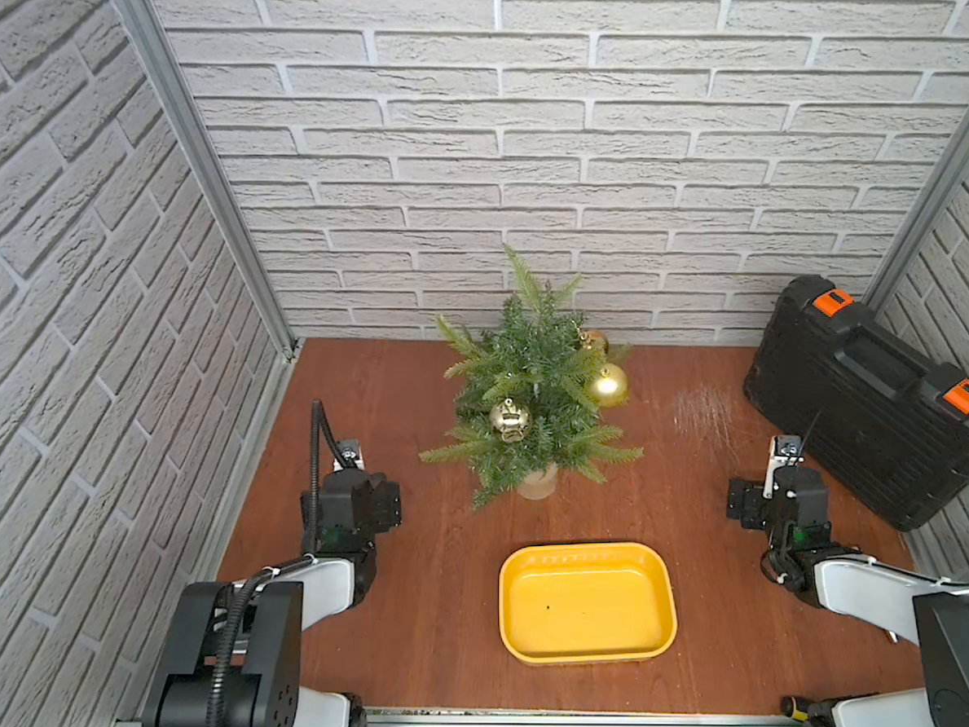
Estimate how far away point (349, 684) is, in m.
0.821
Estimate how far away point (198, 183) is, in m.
0.955
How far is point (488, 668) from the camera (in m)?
0.839
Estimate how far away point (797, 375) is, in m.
0.937
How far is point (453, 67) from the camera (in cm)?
85.1
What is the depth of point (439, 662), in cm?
83.9
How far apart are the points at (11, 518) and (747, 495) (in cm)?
88.4
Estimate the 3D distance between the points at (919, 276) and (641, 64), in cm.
62.9
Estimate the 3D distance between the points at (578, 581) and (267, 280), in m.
0.806
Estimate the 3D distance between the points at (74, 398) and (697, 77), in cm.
92.5
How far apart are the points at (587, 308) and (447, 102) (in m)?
0.476
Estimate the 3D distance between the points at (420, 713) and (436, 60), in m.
0.923
